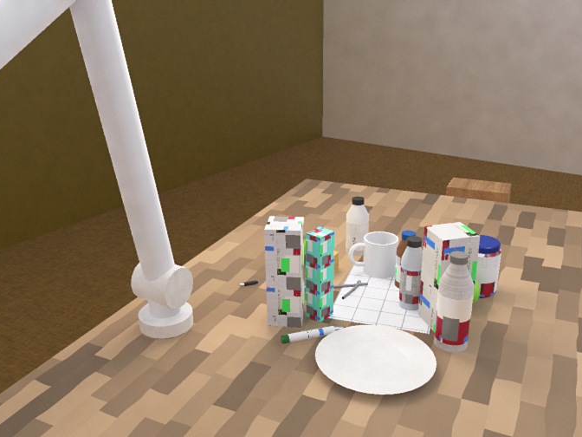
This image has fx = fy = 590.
Euclidean distance the bottle located at [410, 274] to the mug located at [378, 254]:
154mm.
camera depth of the marker located at [308, 334]:
1126mm.
measured distance the marker located at [308, 334] to pixel [522, 425]:
393mm.
the mug located at [378, 254] z-depth:
1345mm.
distance from camera to the bottle located at [410, 274]:
1200mm.
pixel [145, 184] depth estimate:
1015mm.
